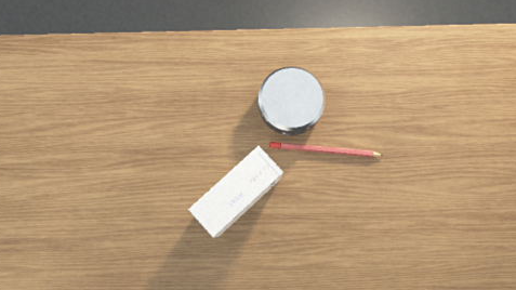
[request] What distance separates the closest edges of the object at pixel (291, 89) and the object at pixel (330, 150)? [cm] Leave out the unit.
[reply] 1.0
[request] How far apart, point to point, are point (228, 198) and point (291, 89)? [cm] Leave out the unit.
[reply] 16.5
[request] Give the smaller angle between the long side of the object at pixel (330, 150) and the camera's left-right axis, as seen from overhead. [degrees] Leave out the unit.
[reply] 5
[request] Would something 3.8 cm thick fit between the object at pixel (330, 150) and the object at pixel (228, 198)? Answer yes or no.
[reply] No.
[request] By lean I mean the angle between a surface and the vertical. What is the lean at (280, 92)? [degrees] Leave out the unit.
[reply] 90
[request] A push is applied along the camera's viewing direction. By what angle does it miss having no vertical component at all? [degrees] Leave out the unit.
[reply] 79
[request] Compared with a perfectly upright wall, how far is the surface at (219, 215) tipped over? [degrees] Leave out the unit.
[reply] 90
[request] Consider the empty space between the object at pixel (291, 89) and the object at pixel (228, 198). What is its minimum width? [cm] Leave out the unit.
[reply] 4.0
